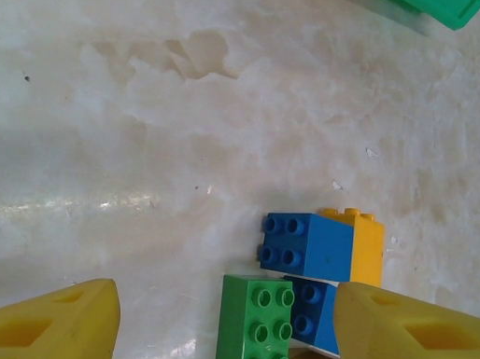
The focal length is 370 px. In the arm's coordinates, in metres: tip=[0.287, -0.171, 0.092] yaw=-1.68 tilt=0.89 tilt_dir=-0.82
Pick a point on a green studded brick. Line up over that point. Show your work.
Green studded brick: at (256, 335)
Where the gripper would land: (109, 270)
Gap right in the image ≈ 0.064 m
Gap up in the image ≈ -0.031 m
Image right, in the arm's axes = (cos(yaw), sin(yaw)) = (cos(-1.68), sin(-1.68)) = (-0.109, -0.994)
Image up, in the arm's axes = (-sin(yaw), cos(yaw)) = (0.994, -0.109)
Move = gap right · image right + gap up · image up = 0.064 · (-0.109, -0.994) + (-0.031) · (0.994, -0.109) = (-0.038, -0.060) m
Target = tip + move = (0.287, -0.171) + (-0.038, -0.060) = (0.249, -0.231) m
Length of the move = √((-0.038)² + (-0.060)²) = 0.071 m
Lined up before the move (within 0.02 m)? 0.071 ≥ 0.02, so no
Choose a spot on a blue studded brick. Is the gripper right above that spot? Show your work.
Blue studded brick: at (304, 248)
Where the gripper would land: (109, 270)
Gap right in the image ≈ 0.088 m
Gap up in the image ≈ 0.009 m
Image right, in the arm's axes = (cos(yaw), sin(yaw)) = (cos(-1.68), sin(-1.68)) = (-0.109, -0.994)
Image up, in the arm's axes = (-sin(yaw), cos(yaw)) = (0.994, -0.109)
Move = gap right · image right + gap up · image up = 0.088 · (-0.109, -0.994) + 0.009 · (0.994, -0.109) = (-0.001, -0.088) m
Target = tip + move = (0.287, -0.171) + (-0.001, -0.088) = (0.286, -0.259) m
Length of the move = √((-0.001)² + (-0.088)²) = 0.088 m
Lined up (within 0.02 m)? 0.088 ≥ 0.02, so no
